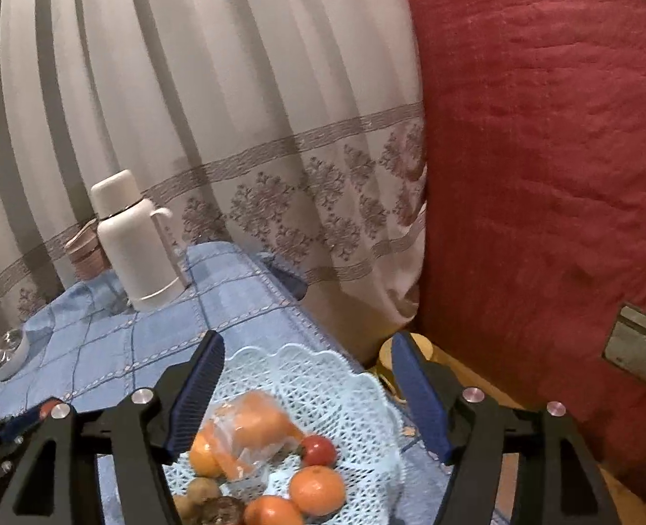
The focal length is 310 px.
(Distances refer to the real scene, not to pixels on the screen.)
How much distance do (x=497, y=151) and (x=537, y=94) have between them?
0.218 metres

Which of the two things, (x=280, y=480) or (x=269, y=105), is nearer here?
(x=280, y=480)

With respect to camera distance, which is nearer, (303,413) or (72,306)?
(303,413)

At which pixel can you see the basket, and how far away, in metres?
(348, 379), 0.230 metres

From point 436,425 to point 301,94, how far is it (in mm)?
803

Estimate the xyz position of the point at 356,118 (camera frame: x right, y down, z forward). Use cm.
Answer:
(10.0, -41.3, 80.6)

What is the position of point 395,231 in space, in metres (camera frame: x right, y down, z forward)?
(0.239, -0.101, 0.978)

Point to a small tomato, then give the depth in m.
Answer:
(319, 450), 0.194 m

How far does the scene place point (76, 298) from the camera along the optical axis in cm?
52.9

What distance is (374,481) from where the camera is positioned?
16.2 centimetres

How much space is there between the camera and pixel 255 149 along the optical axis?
0.728 m

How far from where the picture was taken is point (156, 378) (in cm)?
32.5

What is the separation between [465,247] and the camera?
0.924m

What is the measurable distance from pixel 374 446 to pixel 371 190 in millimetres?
799

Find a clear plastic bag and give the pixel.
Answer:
(254, 423)

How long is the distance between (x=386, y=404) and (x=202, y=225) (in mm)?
685

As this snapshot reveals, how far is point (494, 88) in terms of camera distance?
0.659 m

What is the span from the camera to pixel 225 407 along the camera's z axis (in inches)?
7.70

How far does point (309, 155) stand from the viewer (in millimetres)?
762

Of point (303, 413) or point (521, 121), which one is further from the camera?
point (521, 121)
